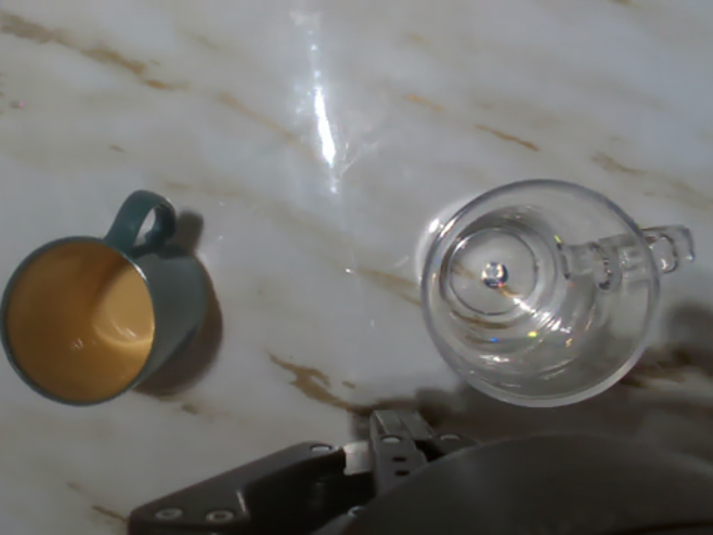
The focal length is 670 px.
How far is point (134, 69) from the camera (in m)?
0.422
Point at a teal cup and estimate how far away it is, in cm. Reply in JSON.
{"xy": [104, 296], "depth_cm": 43.2}
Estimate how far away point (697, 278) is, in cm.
38.3
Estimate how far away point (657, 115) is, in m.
0.380
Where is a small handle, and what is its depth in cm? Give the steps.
Location: (669, 240)
Edges: (664, 226), (679, 266)
Size in pixels = √((679 − 664)² + (266 − 226)²) = 43 px
Actual size ≈ 2.5 cm
Depth = focal length × actual size / size in pixels = 670 × 2.5 / 43 = 39.0 cm
